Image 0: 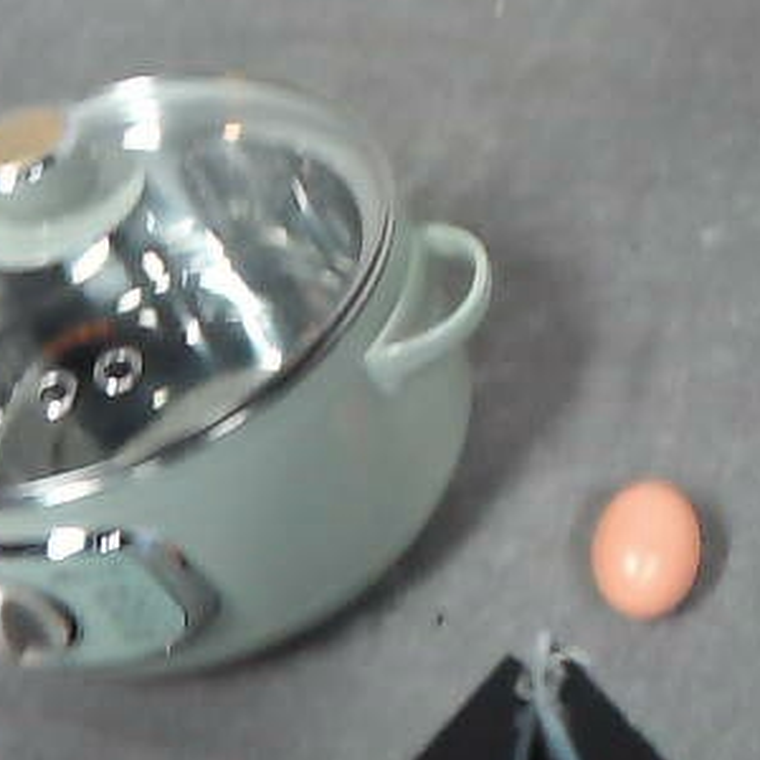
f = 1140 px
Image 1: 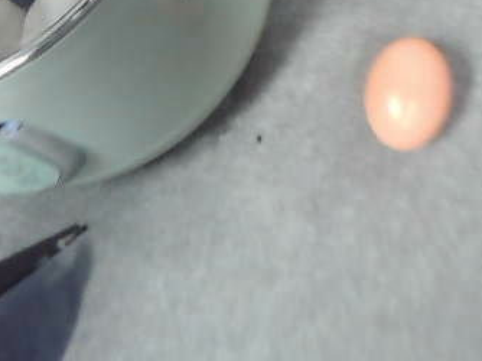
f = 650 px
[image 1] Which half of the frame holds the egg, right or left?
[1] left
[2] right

2

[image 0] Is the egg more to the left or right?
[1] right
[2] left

1

